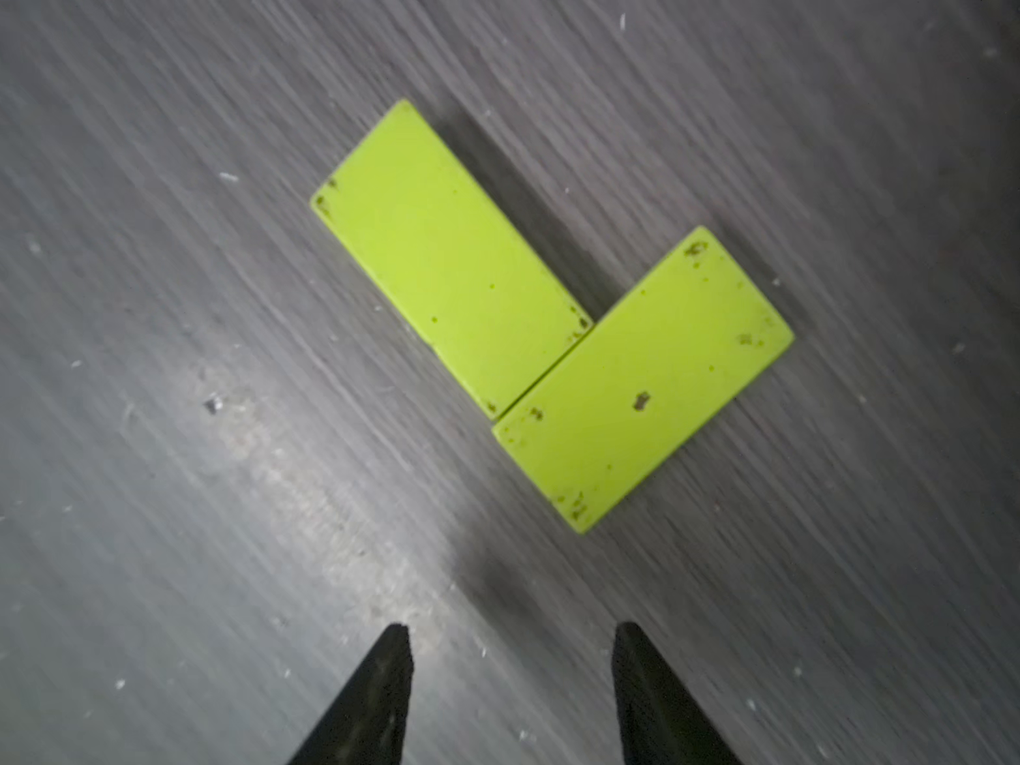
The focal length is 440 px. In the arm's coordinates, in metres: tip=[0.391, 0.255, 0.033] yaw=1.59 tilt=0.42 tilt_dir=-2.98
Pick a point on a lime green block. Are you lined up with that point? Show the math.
Lime green block: at (696, 332)
Going straight down, the gripper lands at: (528, 605)
Gap right in the image ≈ 0.035 m
Gap up in the image ≈ 0.062 m
Image right, in the arm's axes = (cos(yaw), sin(yaw)) = (cos(1.59), sin(1.59)) = (-0.019, 1.000)
Image up, in the arm's axes = (-sin(yaw), cos(yaw)) = (-1.000, -0.019)
Move = gap right × image right + gap up × image up = 0.035 × (-0.019, 1.000) + 0.062 × (-1.000, -0.019) = (-0.063, 0.034) m
New position = tip + move = (0.391, 0.255) + (-0.063, 0.034) = (0.328, 0.289) m
Length of the move = √((-0.063)² + 0.034²) = 0.072 m
Lined up (within 0.02 m)? 0.072 ≥ 0.02, so no
